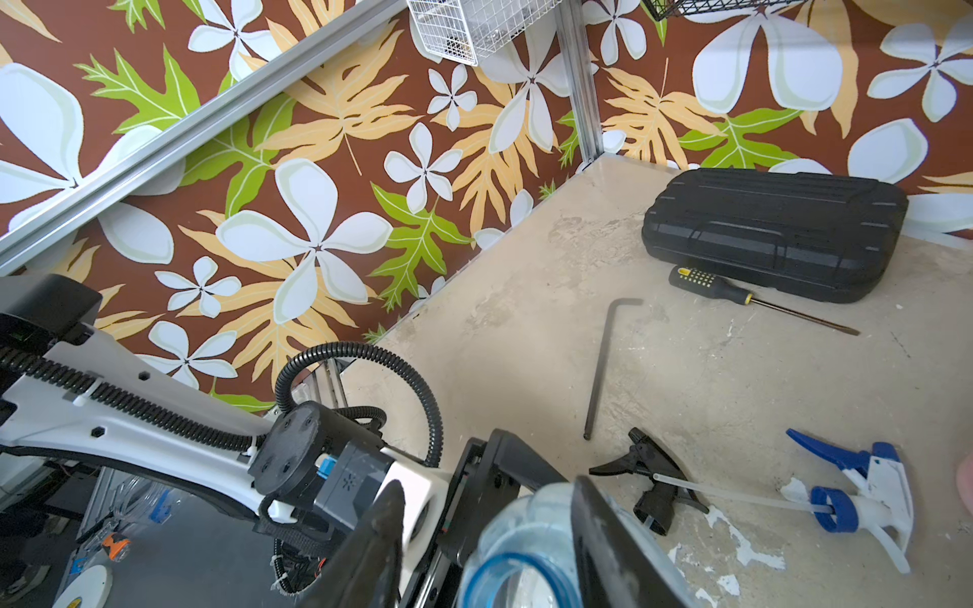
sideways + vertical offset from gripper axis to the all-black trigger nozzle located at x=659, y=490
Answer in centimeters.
right: 16.8, down: 21.3
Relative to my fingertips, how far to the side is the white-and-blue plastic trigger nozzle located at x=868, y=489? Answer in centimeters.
right: 31.5
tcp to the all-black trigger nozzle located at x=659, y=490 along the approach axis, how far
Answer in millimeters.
161
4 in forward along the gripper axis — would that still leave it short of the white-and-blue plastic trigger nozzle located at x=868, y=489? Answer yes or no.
yes
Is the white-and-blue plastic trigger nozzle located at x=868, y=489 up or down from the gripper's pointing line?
down
